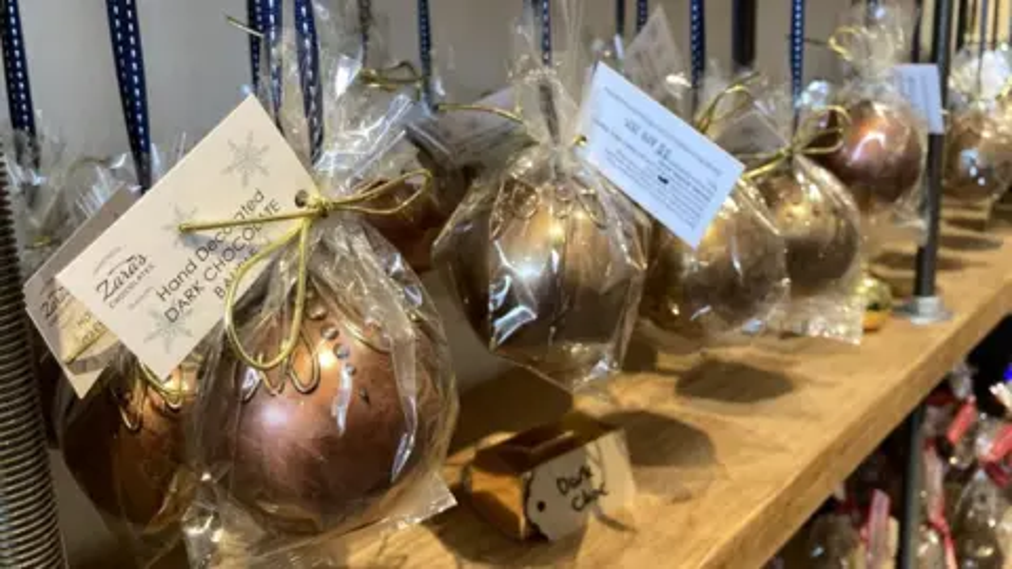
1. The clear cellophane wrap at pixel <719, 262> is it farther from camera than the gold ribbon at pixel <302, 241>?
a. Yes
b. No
a
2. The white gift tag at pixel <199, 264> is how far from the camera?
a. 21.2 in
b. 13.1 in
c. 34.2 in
a
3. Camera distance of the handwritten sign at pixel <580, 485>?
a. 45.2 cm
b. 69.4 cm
b
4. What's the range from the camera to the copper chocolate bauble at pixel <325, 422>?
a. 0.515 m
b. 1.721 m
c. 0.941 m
a
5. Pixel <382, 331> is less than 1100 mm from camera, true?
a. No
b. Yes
b
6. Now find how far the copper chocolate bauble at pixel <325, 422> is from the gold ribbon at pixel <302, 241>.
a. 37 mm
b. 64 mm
b
